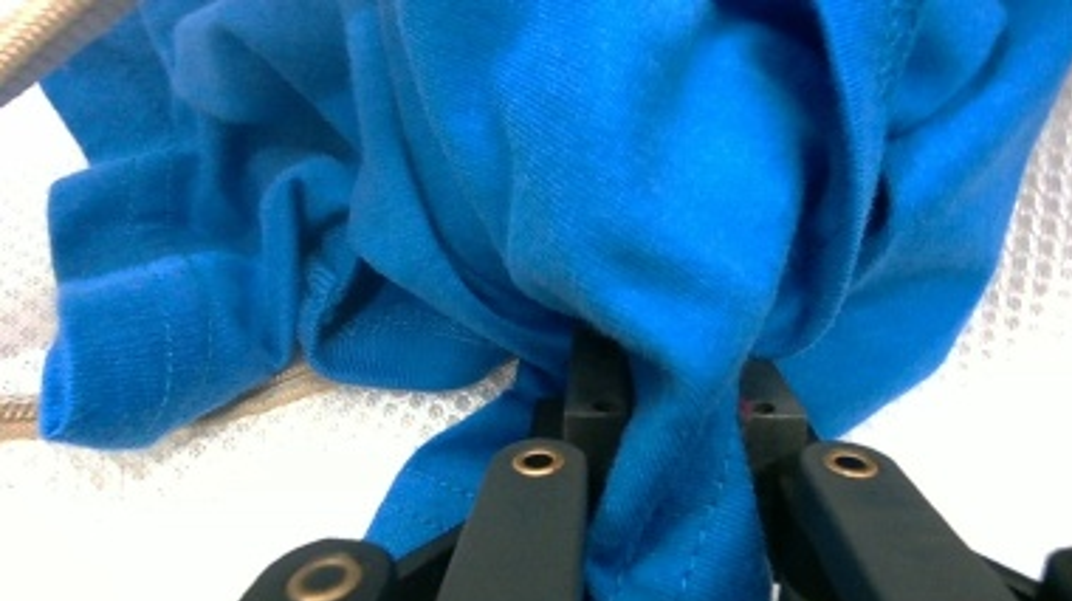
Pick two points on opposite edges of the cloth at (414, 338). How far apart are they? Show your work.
Actual span ≈ 16.3 cm
Opposite edges: (55, 338), (954, 338)
Apparent span = 954 - 55 = 899 px
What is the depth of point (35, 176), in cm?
15.1
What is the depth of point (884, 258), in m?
0.096
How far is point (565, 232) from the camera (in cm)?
7.5
